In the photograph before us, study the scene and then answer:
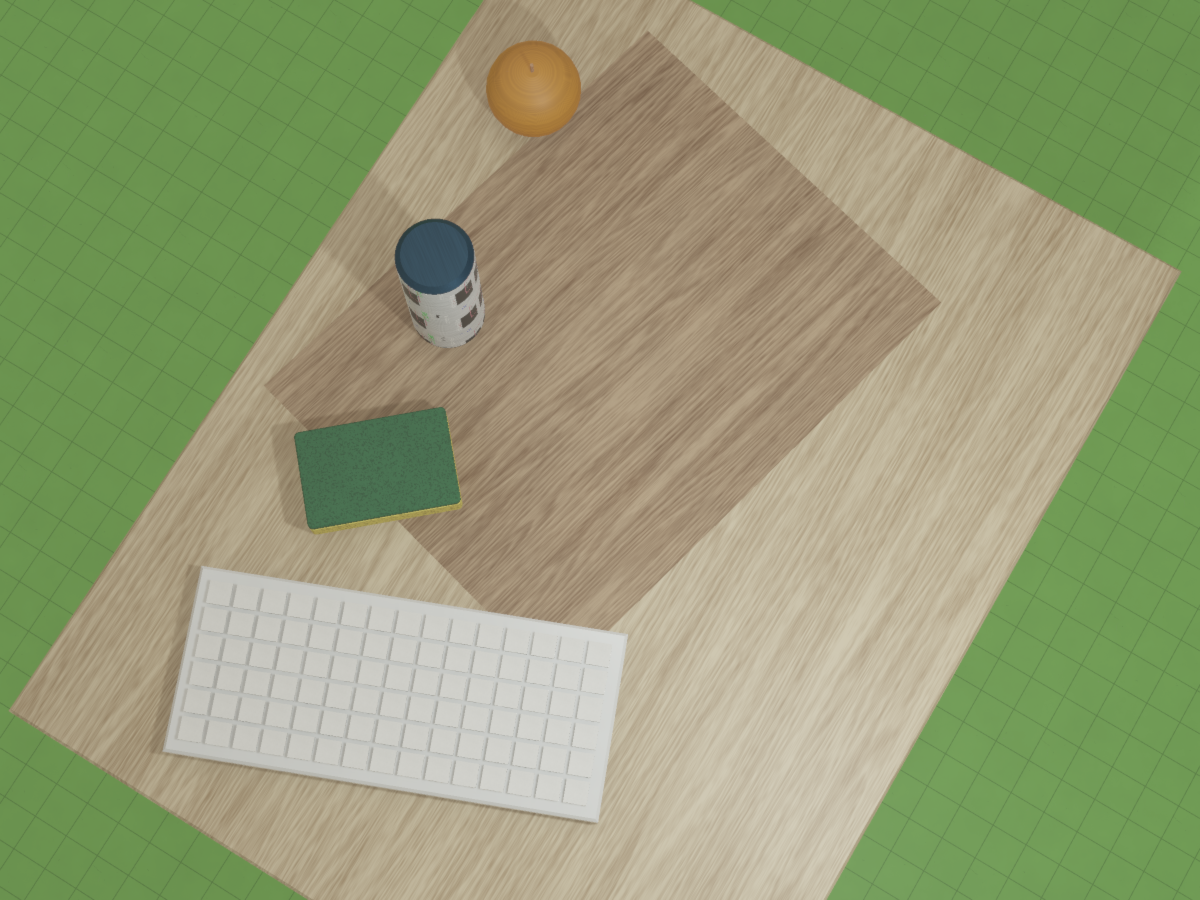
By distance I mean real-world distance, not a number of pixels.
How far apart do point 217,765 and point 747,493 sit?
0.414 m

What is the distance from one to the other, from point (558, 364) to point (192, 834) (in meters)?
0.928

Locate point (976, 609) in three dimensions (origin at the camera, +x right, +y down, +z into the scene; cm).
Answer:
(26.3, 11.1, 144.6)

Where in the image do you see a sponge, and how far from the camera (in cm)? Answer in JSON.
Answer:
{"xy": [377, 470], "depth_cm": 144.4}

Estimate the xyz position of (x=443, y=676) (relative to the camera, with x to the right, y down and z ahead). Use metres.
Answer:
(-0.107, 0.155, 1.419)

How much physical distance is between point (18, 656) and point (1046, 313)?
1240mm

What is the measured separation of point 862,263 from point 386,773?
1.637ft

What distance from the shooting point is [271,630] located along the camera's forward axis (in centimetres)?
142.7

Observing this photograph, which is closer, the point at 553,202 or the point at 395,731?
the point at 395,731

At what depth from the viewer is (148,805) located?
7.185 feet

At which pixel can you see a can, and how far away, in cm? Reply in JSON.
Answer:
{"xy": [440, 282], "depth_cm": 136.2}

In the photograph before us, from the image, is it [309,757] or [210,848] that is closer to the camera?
[309,757]

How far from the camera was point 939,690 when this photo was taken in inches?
56.42

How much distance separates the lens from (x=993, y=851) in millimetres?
2177

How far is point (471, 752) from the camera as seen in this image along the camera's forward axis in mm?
1407

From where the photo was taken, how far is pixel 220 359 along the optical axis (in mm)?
2304

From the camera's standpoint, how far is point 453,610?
56.40 inches

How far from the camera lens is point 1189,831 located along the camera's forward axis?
218.1 cm

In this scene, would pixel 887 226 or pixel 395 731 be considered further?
pixel 887 226
